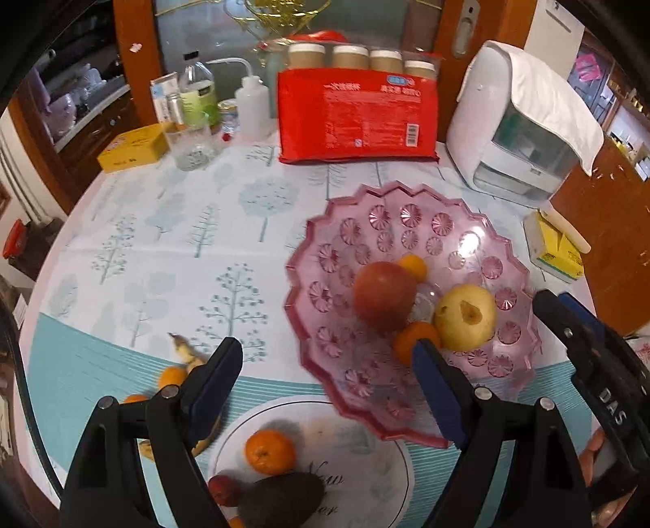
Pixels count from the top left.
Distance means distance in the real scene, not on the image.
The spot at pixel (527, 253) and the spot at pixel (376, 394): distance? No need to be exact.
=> About 15 inches.
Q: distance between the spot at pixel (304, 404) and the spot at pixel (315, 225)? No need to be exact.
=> About 7 inches.
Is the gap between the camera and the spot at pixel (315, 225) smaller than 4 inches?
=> No.
